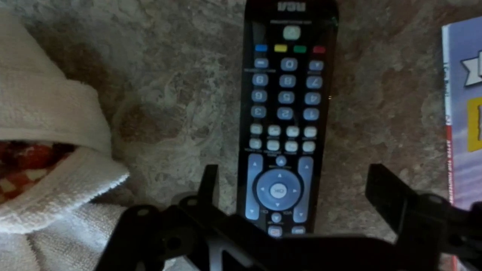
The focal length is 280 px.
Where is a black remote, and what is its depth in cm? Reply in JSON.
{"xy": [290, 27], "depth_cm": 12.1}
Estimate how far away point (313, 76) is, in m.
0.13
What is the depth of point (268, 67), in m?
0.12
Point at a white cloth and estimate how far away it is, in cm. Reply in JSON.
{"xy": [62, 121], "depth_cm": 13.2}
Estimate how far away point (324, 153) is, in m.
0.17
